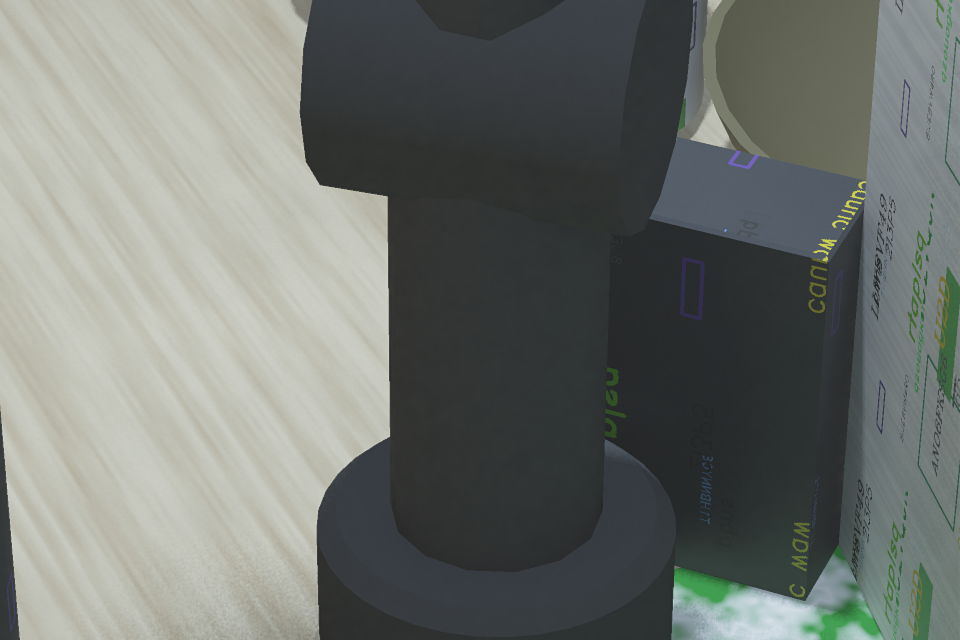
What distance separates point (907, 584) from the camera? About 74.8 cm
How far off is point (606, 319) from whoever took this picture? About 72.0 cm
depth of point (513, 578) About 73.0 cm
Please tell me the depth of point (877, 265) as seen from the camera. About 74.2 cm
Compute the depth of point (509, 60) in camera coordinates. About 66.2 cm
Estimate the camera's range to point (565, 136). About 66.3 cm
Please tell me the depth of point (721, 278) as seen from the camera. About 74.4 cm
